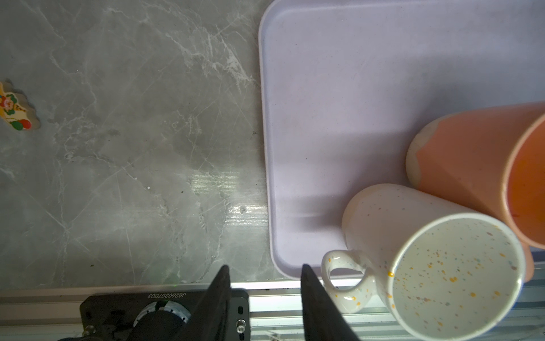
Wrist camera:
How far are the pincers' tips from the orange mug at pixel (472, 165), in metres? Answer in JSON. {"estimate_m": 0.156}
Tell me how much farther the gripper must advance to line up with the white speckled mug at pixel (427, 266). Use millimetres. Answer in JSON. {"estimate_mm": 59}
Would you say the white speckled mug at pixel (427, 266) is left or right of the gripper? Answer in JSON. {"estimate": "right"}
